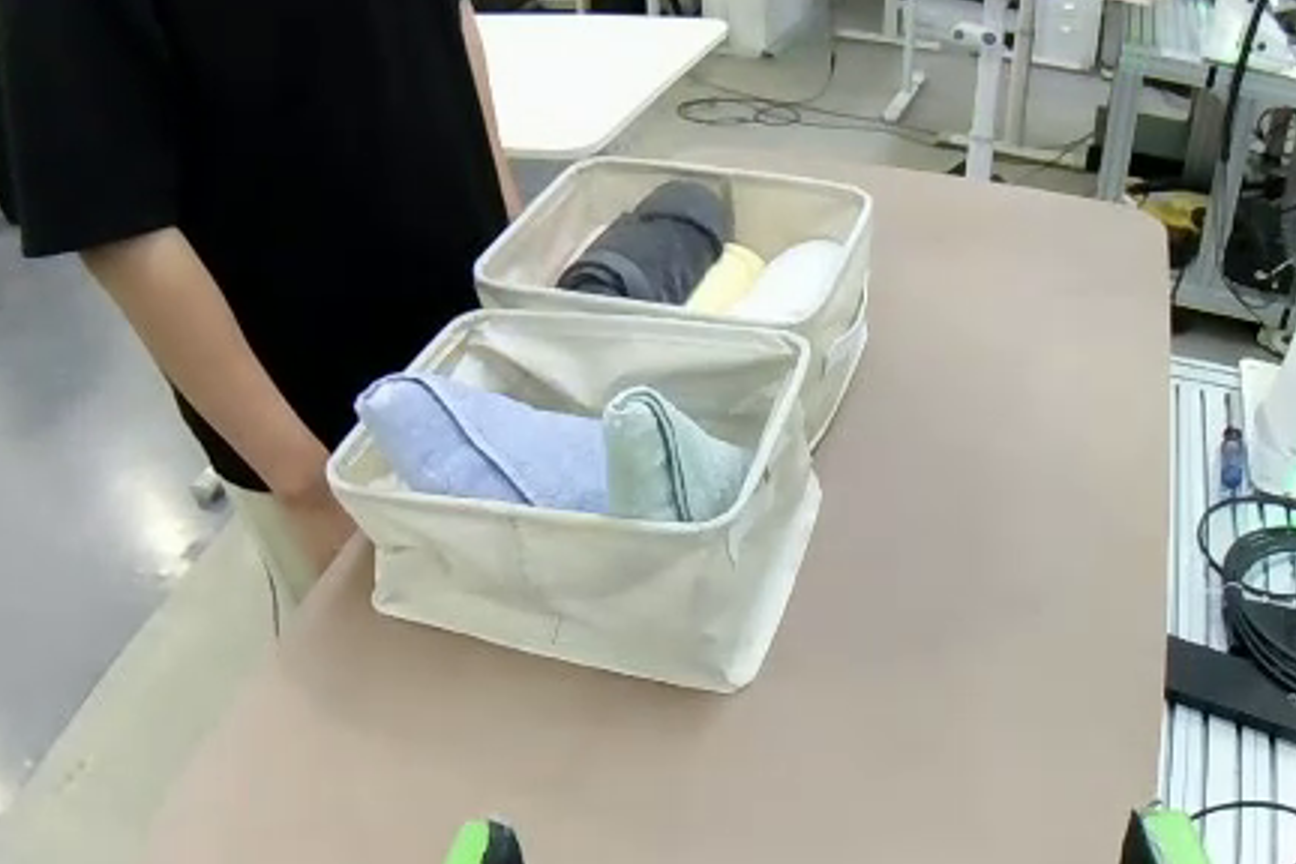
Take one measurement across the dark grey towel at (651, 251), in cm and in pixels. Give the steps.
Physical size ≈ 8.2 cm
Edges: (620, 220), (692, 292)
Size in pixels = √((692 − 620)² + (292 − 220)²) = 102 px
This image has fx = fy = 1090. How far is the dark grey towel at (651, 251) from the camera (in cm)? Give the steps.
Depth = focal length × physical size ÷ size in pixels = 1090 × 8.2 ÷ 102 = 87.6 cm
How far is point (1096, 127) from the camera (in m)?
3.720
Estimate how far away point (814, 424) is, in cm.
83.8
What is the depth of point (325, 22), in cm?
67.2
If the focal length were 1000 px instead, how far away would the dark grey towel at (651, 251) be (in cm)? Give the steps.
Depth = focal length × physical size ÷ size in pixels = 1000 × 8.2 ÷ 102 = 80.4 cm
